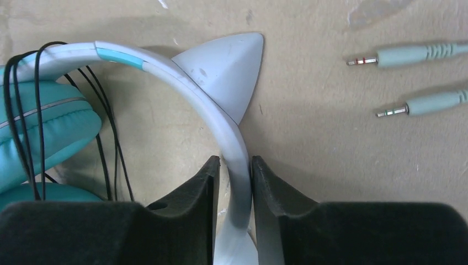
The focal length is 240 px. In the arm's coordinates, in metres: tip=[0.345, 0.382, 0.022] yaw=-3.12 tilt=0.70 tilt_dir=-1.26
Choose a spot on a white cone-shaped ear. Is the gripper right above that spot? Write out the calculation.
White cone-shaped ear: at (219, 63)
Where the gripper would land: (235, 160)
Offset right in the picture ~ -0.007 m
Offset up in the picture ~ 0.057 m
Picture right, in the arm's axes = (cos(yaw), sin(yaw)) = (cos(-3.12), sin(-3.12)) = (-1.000, -0.022)
Picture up, in the arm's axes = (-sin(yaw), cos(yaw)) = (0.022, -1.000)
Move = offset right * picture right + offset up * picture up = -0.007 * (-1.000, -0.022) + 0.057 * (0.022, -1.000) = (0.008, -0.057) m
Target = tip + move = (0.345, 0.382) + (0.008, -0.057) = (0.353, 0.325) m
Distance to move = sqrt(0.008**2 + (-0.057)**2) = 0.058 m
Lined up (within 0.02 m)? 0.058 >= 0.02, so no
